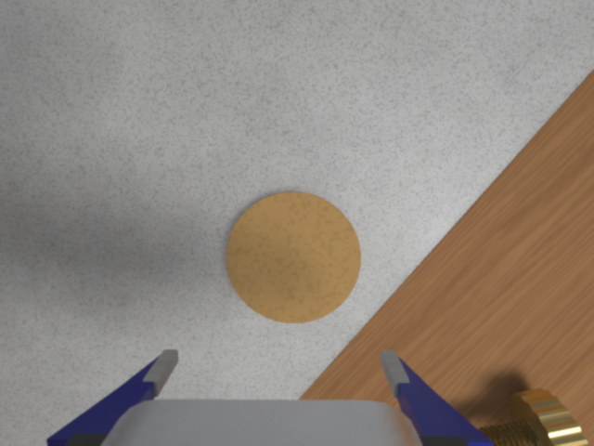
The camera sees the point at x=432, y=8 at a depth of 20 cm.
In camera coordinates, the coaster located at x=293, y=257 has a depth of 22 cm.
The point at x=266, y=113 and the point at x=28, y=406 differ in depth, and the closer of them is the point at x=266, y=113.
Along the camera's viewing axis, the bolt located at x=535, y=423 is 20 cm out.
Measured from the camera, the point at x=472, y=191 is 21 cm away.
